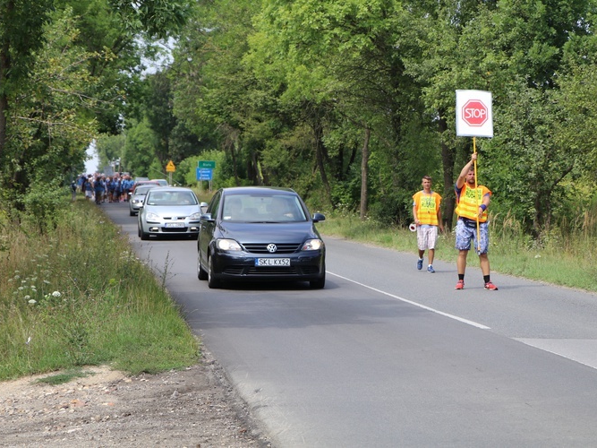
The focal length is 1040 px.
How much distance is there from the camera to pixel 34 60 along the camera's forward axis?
11109 millimetres

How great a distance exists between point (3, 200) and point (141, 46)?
35.9 meters

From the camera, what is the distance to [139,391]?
825 cm

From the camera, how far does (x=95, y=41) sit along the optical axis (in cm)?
4704

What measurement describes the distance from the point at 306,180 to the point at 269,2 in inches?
745

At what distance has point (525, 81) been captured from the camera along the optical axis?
1030 inches

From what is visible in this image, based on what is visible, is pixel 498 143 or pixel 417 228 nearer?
pixel 417 228

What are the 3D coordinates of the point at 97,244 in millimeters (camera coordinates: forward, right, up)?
(18195, -3525, -352)

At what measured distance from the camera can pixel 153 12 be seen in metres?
10.8

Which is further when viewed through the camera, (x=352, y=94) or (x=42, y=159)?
(x=352, y=94)

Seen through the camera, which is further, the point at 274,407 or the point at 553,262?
the point at 553,262

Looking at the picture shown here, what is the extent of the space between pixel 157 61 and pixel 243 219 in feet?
130

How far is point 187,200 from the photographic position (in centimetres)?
3370

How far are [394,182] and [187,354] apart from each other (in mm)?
26386

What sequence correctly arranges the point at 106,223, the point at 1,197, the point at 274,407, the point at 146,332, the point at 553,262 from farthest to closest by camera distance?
the point at 106,223, the point at 553,262, the point at 1,197, the point at 146,332, the point at 274,407

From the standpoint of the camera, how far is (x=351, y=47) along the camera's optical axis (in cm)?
3130

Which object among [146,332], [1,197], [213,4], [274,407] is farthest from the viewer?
[213,4]

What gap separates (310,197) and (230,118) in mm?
5646

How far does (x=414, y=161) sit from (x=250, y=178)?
121 feet

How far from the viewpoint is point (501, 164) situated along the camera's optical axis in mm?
26196

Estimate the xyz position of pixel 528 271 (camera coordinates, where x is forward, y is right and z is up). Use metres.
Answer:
(19.39, 4.31, -0.88)

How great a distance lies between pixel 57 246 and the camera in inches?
698

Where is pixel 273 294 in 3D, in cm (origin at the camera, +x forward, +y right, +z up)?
(1607, -39, -109)
